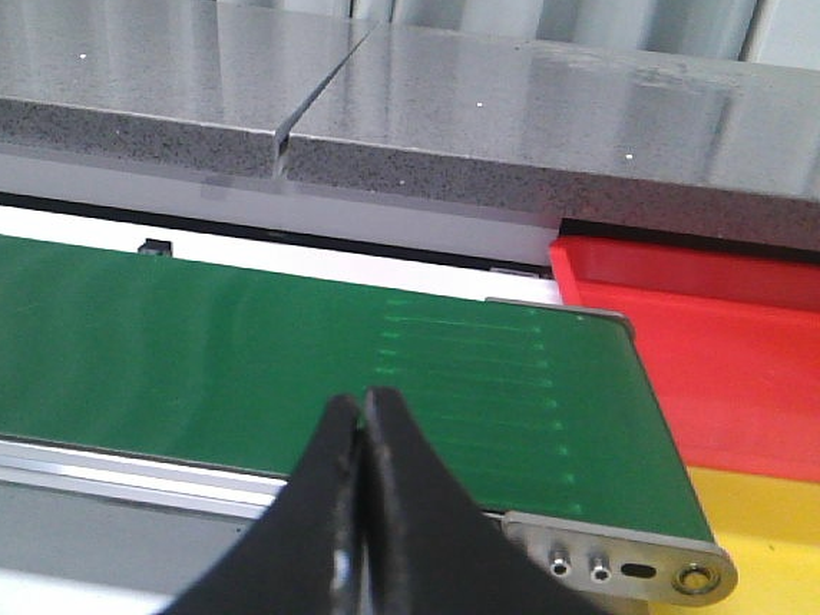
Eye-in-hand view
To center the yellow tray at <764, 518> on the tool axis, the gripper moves 7 in to the right and 6 in down.
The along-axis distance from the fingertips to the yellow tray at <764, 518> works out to 7 in.
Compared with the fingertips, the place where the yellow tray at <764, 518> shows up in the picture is lower.
